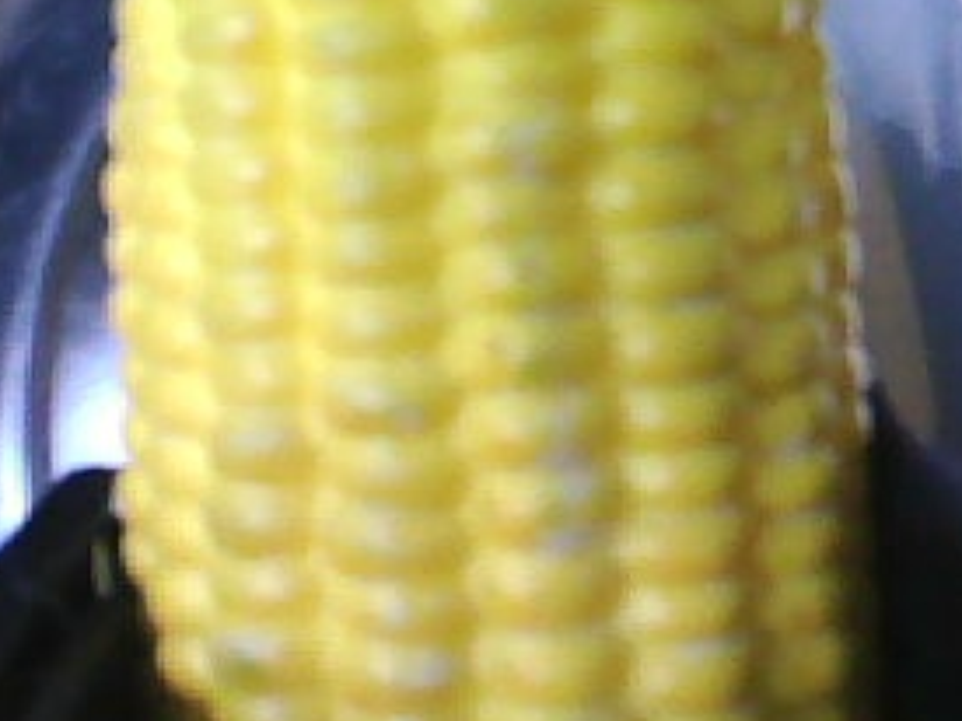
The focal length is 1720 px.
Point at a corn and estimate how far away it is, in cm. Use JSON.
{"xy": [474, 190], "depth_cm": 8.6}
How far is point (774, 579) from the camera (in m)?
0.090
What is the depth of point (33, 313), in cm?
18.8
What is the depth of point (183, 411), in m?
0.090
